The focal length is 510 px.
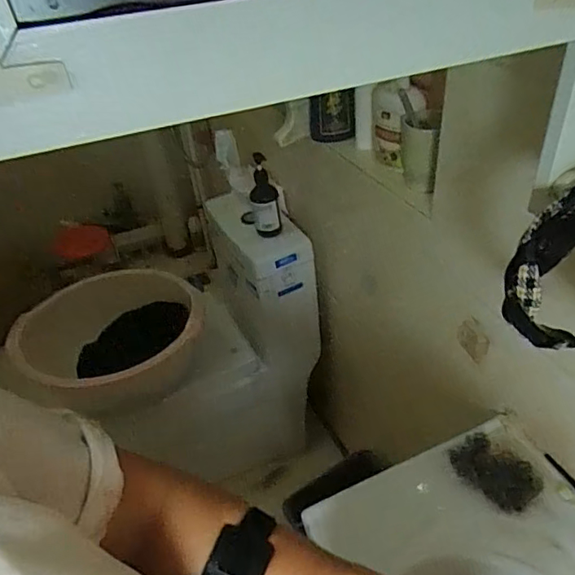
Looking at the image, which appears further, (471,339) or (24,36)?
(471,339)

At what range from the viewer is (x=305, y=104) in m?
0.949

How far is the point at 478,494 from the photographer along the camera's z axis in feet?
2.050

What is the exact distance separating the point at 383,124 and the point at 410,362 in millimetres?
541

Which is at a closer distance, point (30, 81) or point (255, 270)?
point (30, 81)

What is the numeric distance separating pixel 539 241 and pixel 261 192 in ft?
2.558

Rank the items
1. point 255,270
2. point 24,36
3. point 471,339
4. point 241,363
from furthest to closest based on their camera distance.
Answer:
point 241,363 → point 255,270 → point 471,339 → point 24,36

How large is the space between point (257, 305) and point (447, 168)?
1.972 ft

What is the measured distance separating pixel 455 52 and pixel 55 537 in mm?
311

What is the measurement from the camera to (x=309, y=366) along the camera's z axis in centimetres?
128.6

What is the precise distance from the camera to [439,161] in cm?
74.1

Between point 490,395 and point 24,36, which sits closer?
point 24,36

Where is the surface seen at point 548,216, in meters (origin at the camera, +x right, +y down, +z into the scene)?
(0.192, -0.052, 0.370)

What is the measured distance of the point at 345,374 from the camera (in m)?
1.328

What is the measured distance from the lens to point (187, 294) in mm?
1233

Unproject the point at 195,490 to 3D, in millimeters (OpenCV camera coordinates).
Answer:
(-62, 136, 338)

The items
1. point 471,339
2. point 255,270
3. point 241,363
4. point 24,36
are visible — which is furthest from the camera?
point 241,363

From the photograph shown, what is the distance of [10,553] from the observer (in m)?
0.185

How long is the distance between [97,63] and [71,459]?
19.1 cm

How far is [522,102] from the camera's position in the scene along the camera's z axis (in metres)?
0.571

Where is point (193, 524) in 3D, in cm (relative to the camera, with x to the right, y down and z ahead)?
(-6.0, 15.1, 32.1)

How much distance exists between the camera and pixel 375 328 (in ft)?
4.023

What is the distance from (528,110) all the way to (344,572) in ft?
1.673
